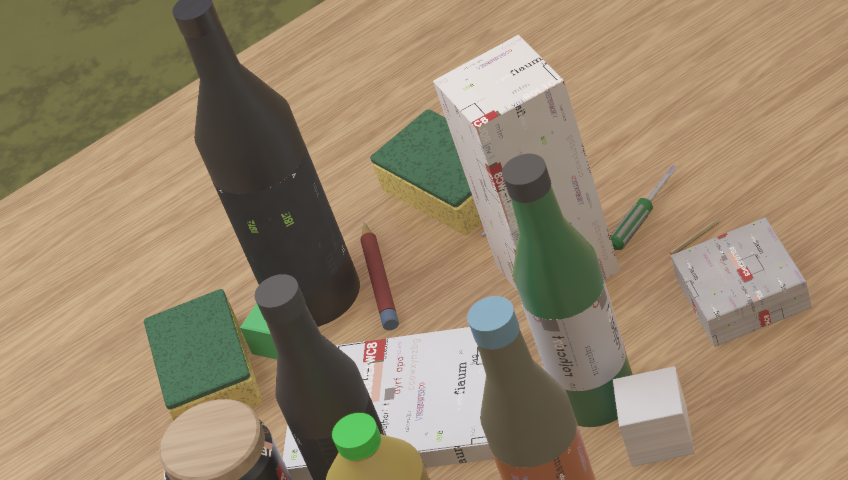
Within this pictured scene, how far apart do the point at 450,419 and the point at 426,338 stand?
89 millimetres

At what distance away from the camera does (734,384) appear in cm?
166.4

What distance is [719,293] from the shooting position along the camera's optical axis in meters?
1.690

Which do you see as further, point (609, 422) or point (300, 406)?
point (609, 422)

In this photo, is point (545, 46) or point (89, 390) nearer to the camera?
point (89, 390)

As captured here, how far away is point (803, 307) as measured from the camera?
1693 mm

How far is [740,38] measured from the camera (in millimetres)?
1937

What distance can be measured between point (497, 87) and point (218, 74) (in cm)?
20.3

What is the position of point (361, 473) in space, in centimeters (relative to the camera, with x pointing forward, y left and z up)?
(151.8, 4.1, -15.4)

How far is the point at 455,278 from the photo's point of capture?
5.972ft

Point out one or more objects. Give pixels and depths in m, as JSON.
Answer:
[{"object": "box", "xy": [741, 282], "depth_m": 1.693}]

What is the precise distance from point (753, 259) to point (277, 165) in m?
0.360

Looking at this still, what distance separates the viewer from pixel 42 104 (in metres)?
3.184

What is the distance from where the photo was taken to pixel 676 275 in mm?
1744

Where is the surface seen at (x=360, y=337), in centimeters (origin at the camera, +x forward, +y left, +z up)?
(180.1, 5.0, -7.6)

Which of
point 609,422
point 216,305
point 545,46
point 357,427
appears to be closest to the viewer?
point 357,427

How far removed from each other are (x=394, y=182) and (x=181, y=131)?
0.255 m

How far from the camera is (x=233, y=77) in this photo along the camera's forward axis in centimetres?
168.2
